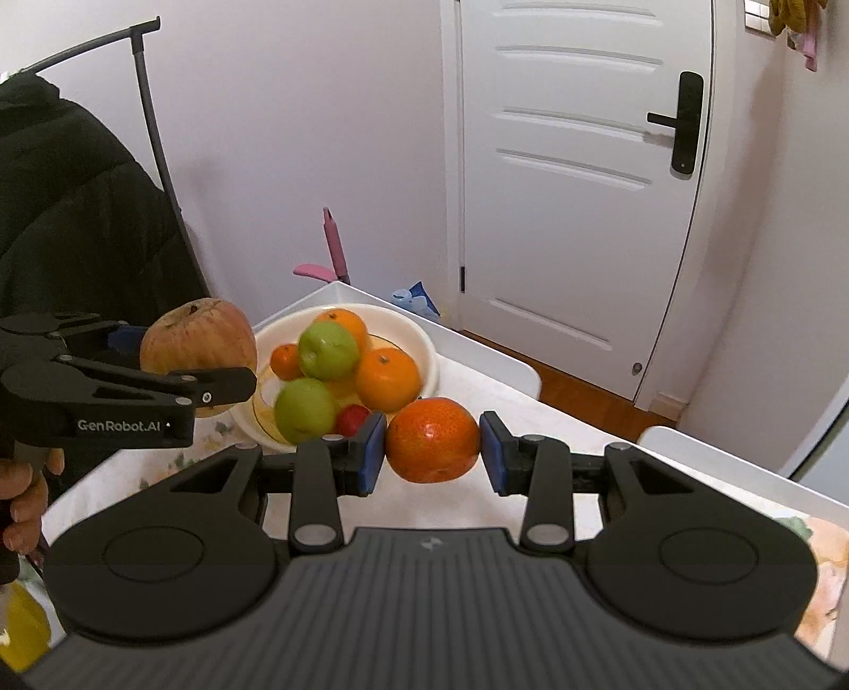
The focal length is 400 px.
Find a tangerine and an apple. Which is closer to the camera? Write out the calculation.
Tangerine: pixel (432, 439), depth: about 12.4 cm
Apple: pixel (198, 342), depth: about 17.4 cm
Compare the depths: 12.4 < 17.4
Closer: tangerine
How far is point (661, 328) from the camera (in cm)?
110.0
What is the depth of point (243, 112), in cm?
69.5
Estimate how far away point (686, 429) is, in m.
1.006
